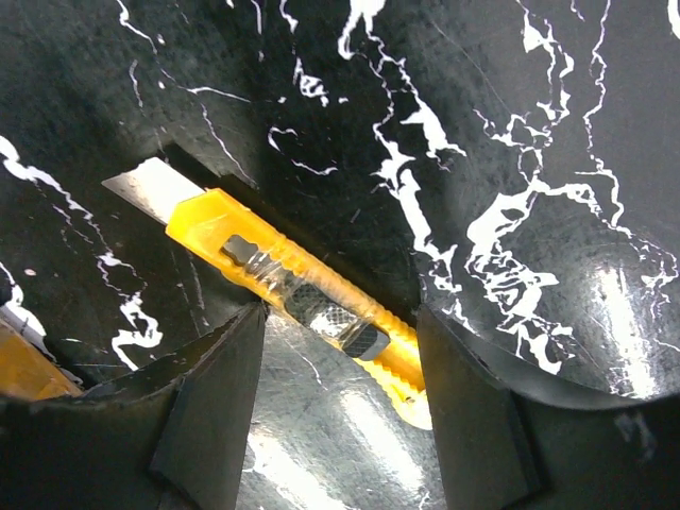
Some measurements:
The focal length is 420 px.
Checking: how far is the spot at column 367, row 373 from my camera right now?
17 cm.
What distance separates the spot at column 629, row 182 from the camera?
14 cm.
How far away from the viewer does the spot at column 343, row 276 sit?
15 cm.
